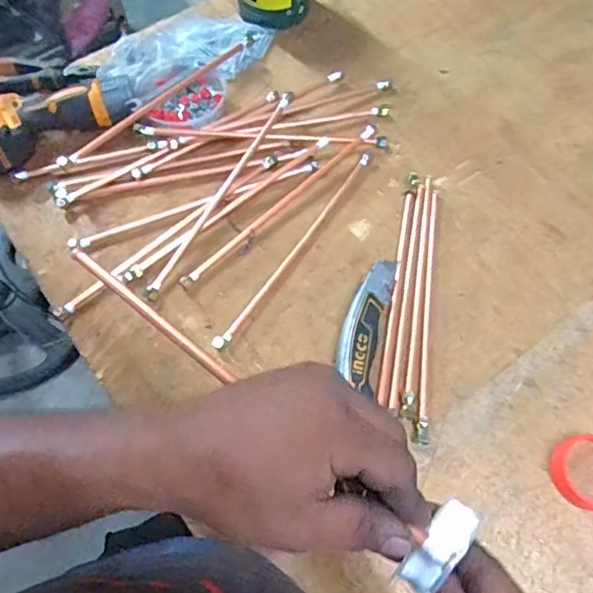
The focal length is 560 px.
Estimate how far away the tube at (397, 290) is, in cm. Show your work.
Endpoints: (414, 174), (380, 404)
Actual size ≈ 25.7 cm
Size in pixels = √((414 - 380)² + (404 - 174)²) = 232 px
Depth = focal length × actual size / size in pixels = 560 × 25.7 / 232 = 62.0 cm
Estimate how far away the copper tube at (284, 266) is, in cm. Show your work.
Endpoints: (370, 157), (214, 349)
Actual size ≈ 28.3 cm
Size in pixels = √((370 - 214)² + (349 - 157)²) = 247 px
Depth = focal length × actual size / size in pixels = 560 × 28.3 / 247 = 64.2 cm
